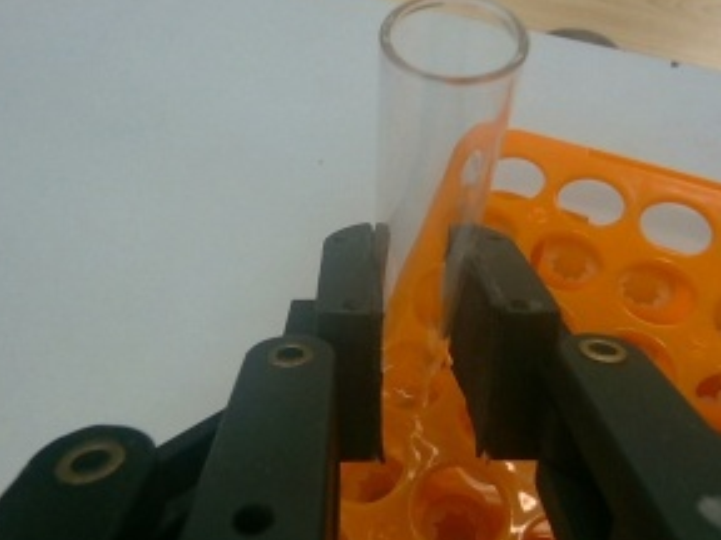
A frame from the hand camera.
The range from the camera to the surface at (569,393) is 6.9 centimetres.
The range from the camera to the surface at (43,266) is 22.2 centimetres.
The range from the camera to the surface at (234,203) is 23.0 centimetres.
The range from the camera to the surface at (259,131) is 25.4 centimetres.
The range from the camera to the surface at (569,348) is 7.4 centimetres.
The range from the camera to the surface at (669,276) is 13.5 centimetres.
